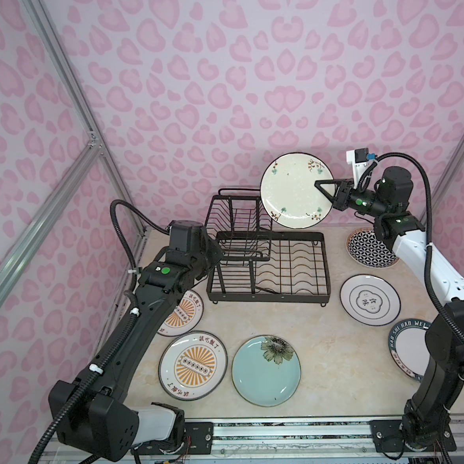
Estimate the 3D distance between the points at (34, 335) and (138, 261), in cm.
46.5
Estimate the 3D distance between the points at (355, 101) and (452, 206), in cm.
53.3
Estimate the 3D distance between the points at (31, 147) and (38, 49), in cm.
24.8
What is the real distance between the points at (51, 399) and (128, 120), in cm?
82.0
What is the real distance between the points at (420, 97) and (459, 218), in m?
0.438
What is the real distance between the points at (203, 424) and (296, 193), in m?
0.652
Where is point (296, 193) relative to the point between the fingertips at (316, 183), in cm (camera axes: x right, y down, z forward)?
-5.1, 2.3, 2.1
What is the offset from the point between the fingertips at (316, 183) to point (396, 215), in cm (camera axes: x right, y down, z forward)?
15.8, 9.8, -11.8
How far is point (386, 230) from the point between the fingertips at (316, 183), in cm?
22.7
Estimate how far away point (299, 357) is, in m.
0.875
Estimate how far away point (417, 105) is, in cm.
90.0
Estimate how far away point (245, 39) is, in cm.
77.7
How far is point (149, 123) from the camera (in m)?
0.933
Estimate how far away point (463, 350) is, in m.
0.505
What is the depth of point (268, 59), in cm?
81.4
